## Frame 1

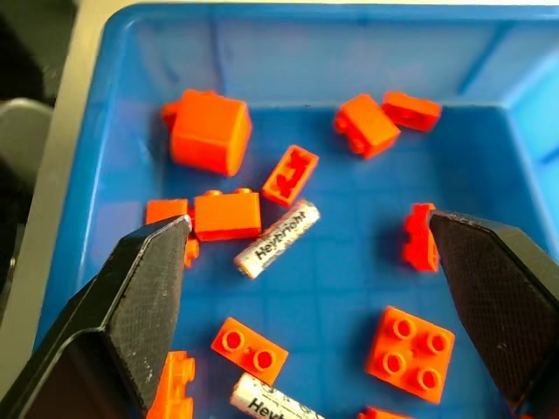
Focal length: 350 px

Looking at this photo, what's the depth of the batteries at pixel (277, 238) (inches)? The batteries at pixel (277, 238) sits about 6.4 inches away.
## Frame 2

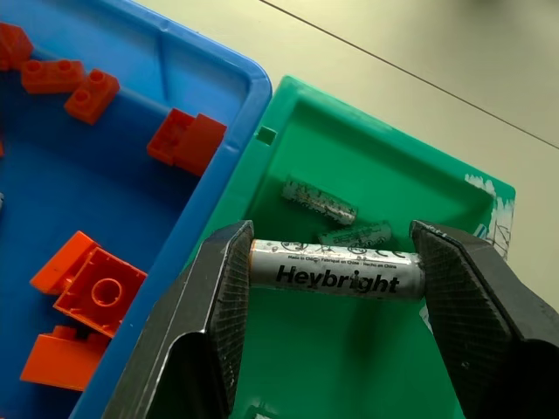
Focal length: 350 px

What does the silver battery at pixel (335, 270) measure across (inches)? roughly 0.5 inches
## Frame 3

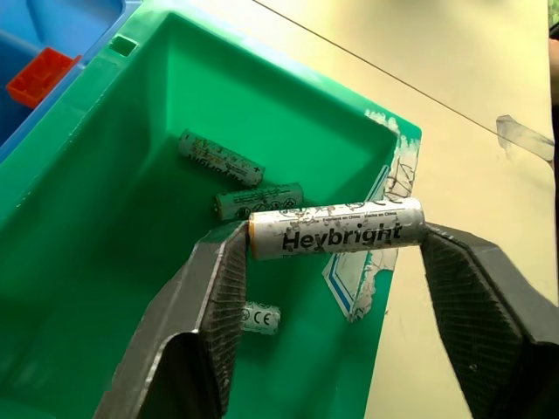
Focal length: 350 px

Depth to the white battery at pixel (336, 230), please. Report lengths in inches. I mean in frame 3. Its depth is about 3.9 inches.
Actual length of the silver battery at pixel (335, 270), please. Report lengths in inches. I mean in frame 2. Looks like 1.8 inches.
